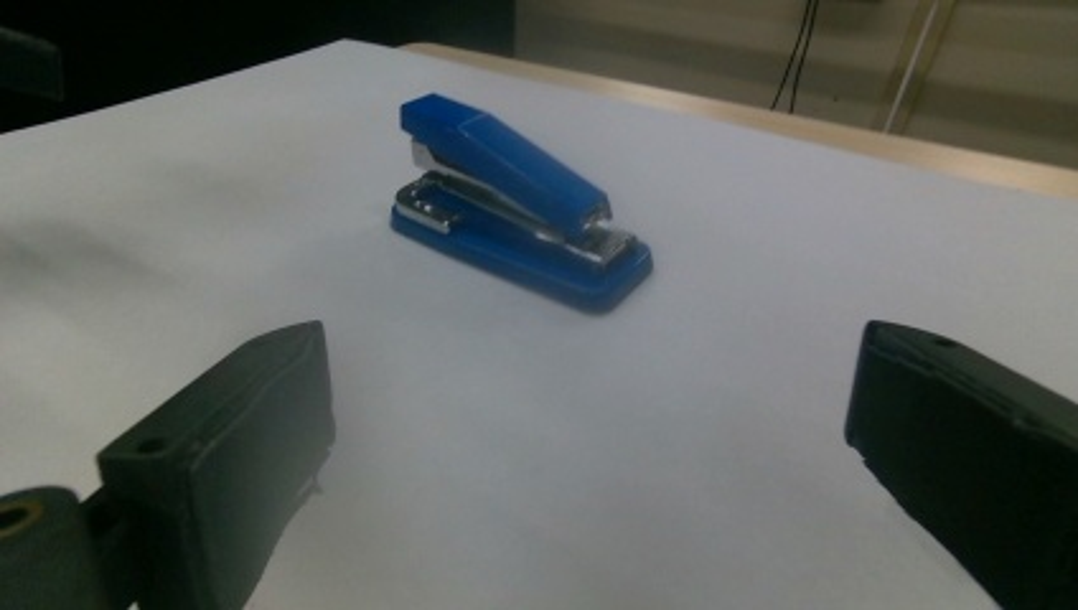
**Not the length, the width: how wide is the blue stapler located at (499,207)?**
5.7 cm

**Please report the distance between the lens and the blue stapler located at (499,207).**
25.3 cm

